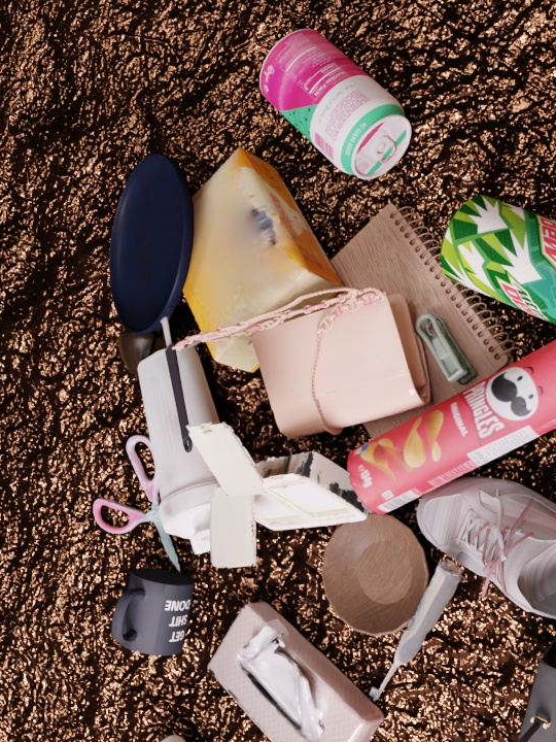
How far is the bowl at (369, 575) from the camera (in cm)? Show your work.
Edge pixels: (375, 514), (375, 635)
Real span parallel to the image plane ~ 11.7 cm
Apparent span = 635 - 514 = 121 px
Focal length ~ 940 px
Distance = focal length * real span / apparent span = 940 * 11.7 / 121 = 90.9 cm
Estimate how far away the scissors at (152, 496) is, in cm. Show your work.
Edge pixels: (142, 435), (177, 569)
Real span parallel to the image plane ~ 16.2 cm
Apparent span = sqrt((177 - 142)**2 + (569 - 435)**2) = 138 px
Distance = focal length * real span / apparent span = 940 * 16.2 / 138 = 110.3 cm
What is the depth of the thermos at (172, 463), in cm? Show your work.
Edge pixels: (164, 349), (195, 553)
Real span parallel to the image plane ~ 22.5 cm
Apparent span = sqrt((195 - 164)**2 + (553 - 349)**2) = 206 px
Distance = focal length * real span / apparent span = 940 * 22.5 / 206 = 102.7 cm
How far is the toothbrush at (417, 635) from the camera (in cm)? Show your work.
Edge pixels: (451, 559), (373, 701)
Real span parallel to the image plane ~ 15.0 cm
Apparent span = sqrt((451 - 373)**2 + (701 - 559)**2) = 162 px
Distance = focal length * real span / apparent span = 940 * 15.0 / 162 = 87.0 cm
